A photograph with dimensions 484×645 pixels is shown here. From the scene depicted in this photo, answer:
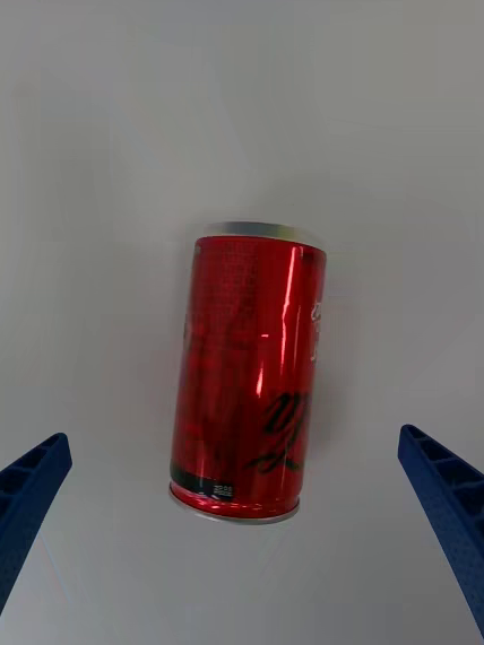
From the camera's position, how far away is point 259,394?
0.504 feet

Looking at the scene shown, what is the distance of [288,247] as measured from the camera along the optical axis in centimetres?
15.6

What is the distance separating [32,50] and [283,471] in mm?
213

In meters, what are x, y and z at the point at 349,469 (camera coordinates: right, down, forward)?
(0.049, 0.066, 0.202)

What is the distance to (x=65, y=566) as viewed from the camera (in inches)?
7.75

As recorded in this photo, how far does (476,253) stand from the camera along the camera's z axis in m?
0.204

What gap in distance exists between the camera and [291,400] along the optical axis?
0.518ft

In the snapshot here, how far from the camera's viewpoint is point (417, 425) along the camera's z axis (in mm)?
203

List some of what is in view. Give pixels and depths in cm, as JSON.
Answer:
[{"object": "small red can", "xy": [252, 371], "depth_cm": 15.4}]

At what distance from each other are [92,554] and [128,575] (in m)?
0.019

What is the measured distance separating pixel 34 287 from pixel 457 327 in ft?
0.632

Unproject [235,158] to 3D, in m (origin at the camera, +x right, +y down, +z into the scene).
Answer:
(-0.003, -0.075, 0.201)

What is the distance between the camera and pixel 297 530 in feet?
0.659

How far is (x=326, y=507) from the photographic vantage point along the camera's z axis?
0.660 feet

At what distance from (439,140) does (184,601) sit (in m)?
0.240
